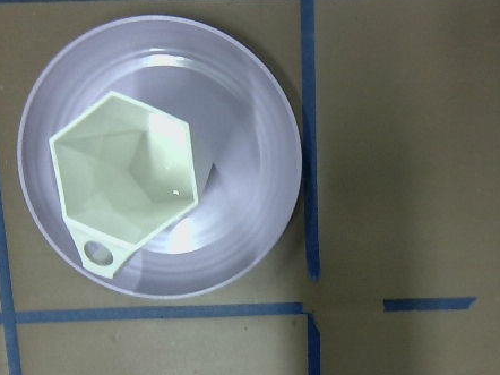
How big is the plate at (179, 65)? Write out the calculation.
Actual size ≈ 19.9 cm
Edges: (18, 156), (300, 156)
Size in pixels = 300 - 18 = 282 px
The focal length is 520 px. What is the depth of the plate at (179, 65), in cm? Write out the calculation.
Distance = focal length · actual size / size in pixels = 520 · 19.9 / 282 = 36.7 cm
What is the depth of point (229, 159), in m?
0.39
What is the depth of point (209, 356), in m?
0.42
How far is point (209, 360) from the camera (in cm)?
42.1
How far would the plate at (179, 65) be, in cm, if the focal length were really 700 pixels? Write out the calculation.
Distance = focal length · actual size / size in pixels = 700 · 19.9 / 282 = 49.4 cm
